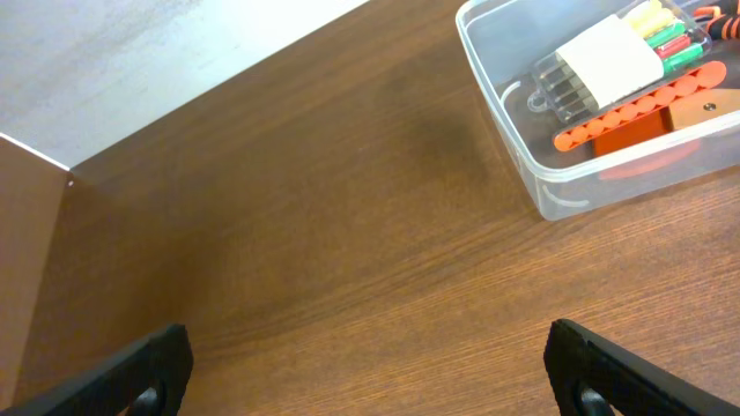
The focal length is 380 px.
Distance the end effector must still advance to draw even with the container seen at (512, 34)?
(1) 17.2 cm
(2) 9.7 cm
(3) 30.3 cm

(3)

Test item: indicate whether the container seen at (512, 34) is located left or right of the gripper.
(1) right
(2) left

(1)

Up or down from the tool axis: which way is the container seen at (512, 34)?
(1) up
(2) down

(1)

